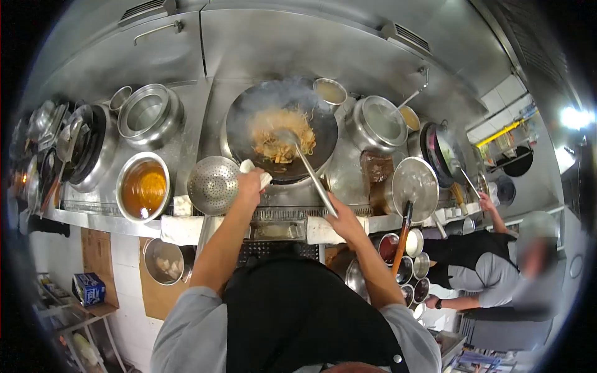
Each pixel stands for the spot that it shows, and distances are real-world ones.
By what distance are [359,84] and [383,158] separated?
1.755 feet

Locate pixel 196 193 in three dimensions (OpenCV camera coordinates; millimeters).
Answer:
(-448, 23, 729)

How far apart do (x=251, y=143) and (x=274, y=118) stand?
16.2 cm

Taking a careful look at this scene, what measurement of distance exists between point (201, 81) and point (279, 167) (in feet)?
2.340

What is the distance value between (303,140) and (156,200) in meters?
0.712

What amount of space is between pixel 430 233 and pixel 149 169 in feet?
8.669

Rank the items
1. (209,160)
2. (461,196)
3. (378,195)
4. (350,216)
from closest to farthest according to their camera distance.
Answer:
(350,216), (209,160), (378,195), (461,196)

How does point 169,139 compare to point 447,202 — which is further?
point 447,202

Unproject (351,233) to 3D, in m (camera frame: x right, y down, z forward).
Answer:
(0.139, 0.127, 0.512)

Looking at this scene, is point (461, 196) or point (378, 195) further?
point (461, 196)

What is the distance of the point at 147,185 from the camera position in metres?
0.662

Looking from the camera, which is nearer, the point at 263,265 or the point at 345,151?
the point at 263,265

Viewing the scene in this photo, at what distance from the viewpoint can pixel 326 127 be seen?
804 millimetres

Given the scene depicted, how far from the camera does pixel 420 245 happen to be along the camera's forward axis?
0.913 meters

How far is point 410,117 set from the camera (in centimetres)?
111.5

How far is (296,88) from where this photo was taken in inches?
31.07

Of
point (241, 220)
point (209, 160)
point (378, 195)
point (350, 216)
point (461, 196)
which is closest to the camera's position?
point (241, 220)

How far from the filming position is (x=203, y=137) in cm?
83.7

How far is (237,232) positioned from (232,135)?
41.3 cm

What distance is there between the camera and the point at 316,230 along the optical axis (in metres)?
0.797

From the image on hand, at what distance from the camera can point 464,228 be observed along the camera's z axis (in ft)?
4.702

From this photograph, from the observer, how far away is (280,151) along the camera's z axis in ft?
2.531

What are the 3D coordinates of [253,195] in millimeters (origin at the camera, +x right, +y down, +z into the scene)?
(-137, 21, 540)
